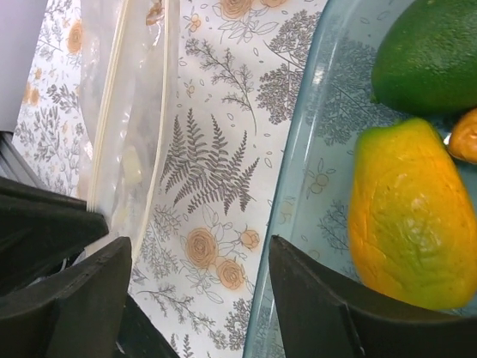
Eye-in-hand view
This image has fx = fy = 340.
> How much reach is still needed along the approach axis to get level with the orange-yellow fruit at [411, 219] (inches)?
around 0.7 in
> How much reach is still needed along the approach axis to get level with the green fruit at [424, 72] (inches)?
around 3.0 in
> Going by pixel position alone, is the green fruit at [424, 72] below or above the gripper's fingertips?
above
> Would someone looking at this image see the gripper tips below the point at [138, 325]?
no
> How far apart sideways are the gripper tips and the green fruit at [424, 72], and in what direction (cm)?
11.3 cm right
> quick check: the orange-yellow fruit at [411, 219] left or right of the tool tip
right
